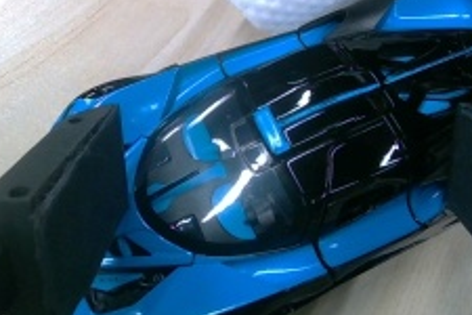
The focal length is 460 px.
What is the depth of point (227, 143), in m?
0.103
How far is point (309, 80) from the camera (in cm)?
10.7
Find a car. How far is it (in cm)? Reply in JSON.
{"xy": [288, 131], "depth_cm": 9.9}
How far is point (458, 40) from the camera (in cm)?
12.0
